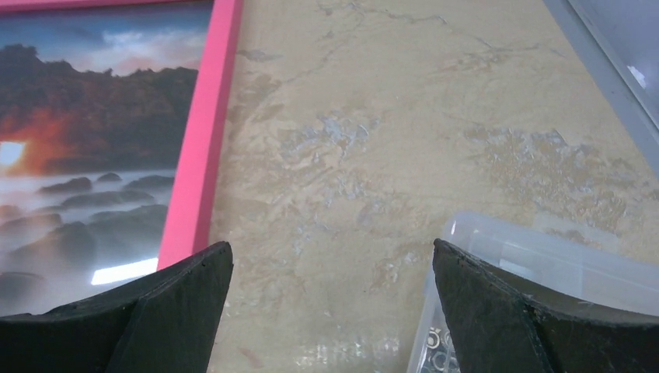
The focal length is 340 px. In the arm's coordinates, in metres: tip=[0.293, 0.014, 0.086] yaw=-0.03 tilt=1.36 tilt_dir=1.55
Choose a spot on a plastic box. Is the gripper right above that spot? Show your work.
Plastic box: pixel (600, 277)
Spot straight below the gripper: (340, 290)
Gap right in the picture ≈ 0.156 m
Gap up in the picture ≈ 0.004 m
Picture right, in the arm's axes = (cos(yaw), sin(yaw)) = (cos(-0.03), sin(-0.03)) = (1.000, -0.030)
Picture up, in the arm's axes = (-sin(yaw), cos(yaw)) = (0.030, 1.000)
Move = gap right · picture right + gap up · picture up = 0.156 · (1.000, -0.030) + 0.004 · (0.030, 1.000) = (0.156, -0.001) m
New position = tip + move = (0.293, 0.014) + (0.156, -0.001) = (0.449, 0.013) m
Distance to move = √(0.156² + (-0.001)²) = 0.156 m
Lined up (within 0.02 m)? 0.156 ≥ 0.02, so no
